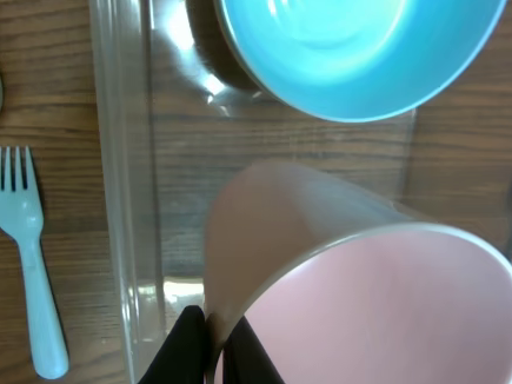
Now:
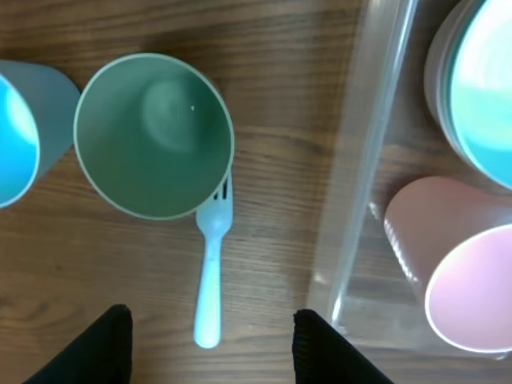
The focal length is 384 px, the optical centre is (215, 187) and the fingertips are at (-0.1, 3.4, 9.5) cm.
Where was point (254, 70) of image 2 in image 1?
[29, 24]
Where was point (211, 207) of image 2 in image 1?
[12, 204]
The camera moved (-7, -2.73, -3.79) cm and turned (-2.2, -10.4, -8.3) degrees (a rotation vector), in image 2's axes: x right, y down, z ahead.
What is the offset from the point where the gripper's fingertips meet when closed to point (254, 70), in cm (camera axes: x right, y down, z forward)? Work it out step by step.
In image 1: (29, 24)
Lens distortion: small
Without the rotation = (29, 24) rotated by (2.2, 10.4, 8.3) degrees = (131, -2)
Shift in x = 131 - 254 = -123 px
Pixels from centre = 131 - 215 = -84 px
Depth = (focal length * move right - pixels from centre * move ahead) / shift = (384 * (-7) - (-84) * (-3.79)) / (-123) = (-2688 - 318.36) / (-123) = -3006.36 / (-123) = 24.4 cm
Right of the camera = (x - centre x) * depth / focal length = (254 - 215) * 24.4 / 384 = 2.5 cm
Down from the camera = (y - centre y) * depth / focal length = (70 - 187) * 24.4 / 384 = -7.4 cm
Offset = (right, down, depth) - fingertips = (2.5, -7.4, 24.4) - (-0.1, 3.4, 9.5) = (2.6, -10.8, 14.9) cm
Between the fingers? no
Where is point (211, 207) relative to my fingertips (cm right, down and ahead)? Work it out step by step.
In image 1: (12, 204)
Lens distortion: small
Without the rotation = (12, 204) rotated by (2.2, 10.4, 8.3) degrees = (95, 166)
Shift in x = 95 - 211 = -116 px
Pixels from centre = 95 - 215 = -120 px
Depth = (focal length * move right - pixels from centre * move ahead) / shift = (384 * (-7) - (-120) * (-3.79)) / (-116) = (-2688 - 454.8) / (-116) = -3142.8 / (-116) = 27.1 cm
Right of the camera = (x - centre x) * depth / focal length = (211 - 215) * 27.1 / 384 = -0.3 cm
Down from the camera = (y - centre y) * depth / focal length = (207 - 187) * 27.1 / 384 = 1.4 cm
Offset = (right, down, depth) - fingertips = (-0.3, 1.4, 27.1) - (-0.1, 3.4, 9.5) = (-0.2, -2.0, 17.6) cm
Between the fingers? no
